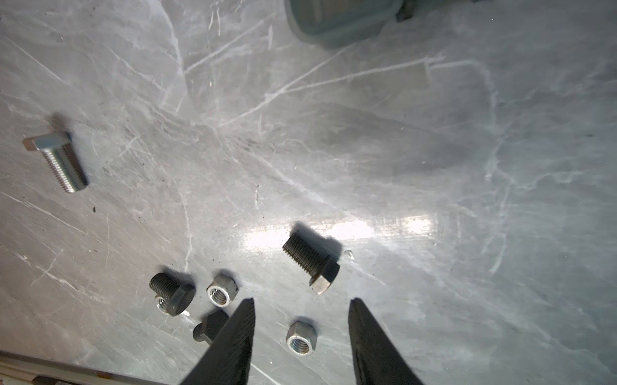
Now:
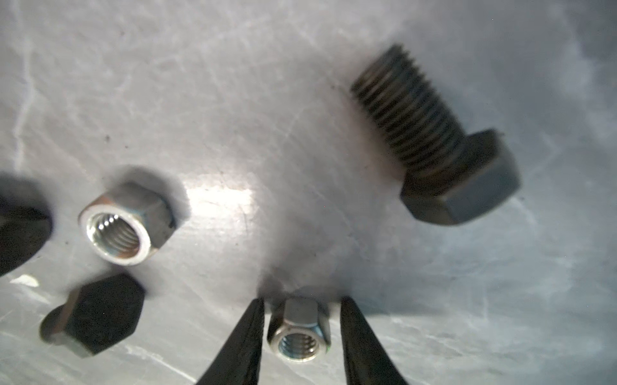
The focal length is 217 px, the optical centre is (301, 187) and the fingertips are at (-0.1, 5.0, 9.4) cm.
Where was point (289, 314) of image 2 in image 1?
[296, 331]
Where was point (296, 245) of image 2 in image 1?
[285, 296]
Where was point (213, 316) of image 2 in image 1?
[258, 330]
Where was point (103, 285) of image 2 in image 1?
[215, 315]
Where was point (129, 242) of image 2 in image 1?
[223, 298]
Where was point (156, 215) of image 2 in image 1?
[231, 287]
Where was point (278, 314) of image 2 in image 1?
[291, 330]
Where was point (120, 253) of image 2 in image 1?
[220, 302]
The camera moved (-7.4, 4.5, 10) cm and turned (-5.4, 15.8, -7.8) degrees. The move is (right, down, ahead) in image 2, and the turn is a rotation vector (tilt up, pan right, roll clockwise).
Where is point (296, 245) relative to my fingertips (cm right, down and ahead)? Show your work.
Same point in image 1: (285, 296)
Lens distortion: small
Without the rotation = (285, 296) rotated by (5.4, -15.8, 7.8) degrees = (210, 271)
Disparity in x = 210 − 296 = -86 px
Pixels from centre = 210 − 301 = -91 px
Depth = (focal length × move right − pixels from centre × move ahead) / disparity = (217 × (-7.4) − (-91) × 10) / (-86) = (-1605.8 − (-910)) / (-86) = -695.8 / (-86) = 8.1 cm
Right of the camera ≈ -0.2 cm
Down from the camera ≈ 2.0 cm
Offset = (right, down, depth) − fingertips = (-0.2, 2.0, 8.1) − (-0.1, 5.0, 9.4) = (-0.1, -3.0, -1.3) cm
Would the fingertips close on that exact spot? no
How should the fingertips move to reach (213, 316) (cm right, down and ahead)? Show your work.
Same point in image 1: (258, 330)
Lens distortion: small
Without the rotation = (258, 330) rotated by (5.4, -15.8, 7.8) degrees = (176, 304)
Disparity in x = 176 − 213 = -37 px
Pixels from centre = 176 − 301 = -125 px
Depth = (focal length × move right − pixels from centre × move ahead) / disparity = (217 × (-7.4) − (-125) × 10) / (-37) = (-1605.8 − (-1250)) / (-37) = -355.8 / (-37) = 9.6 cm
Right of the camera ≈ -3.9 cm
Down from the camera ≈ 5.4 cm
Offset = (right, down, depth) − fingertips = (-3.9, 5.4, 9.6) − (-0.1, 5.0, 9.4) = (-3.8, 0.4, 0.2) cm
Would the fingertips close on that exact spot? maybe
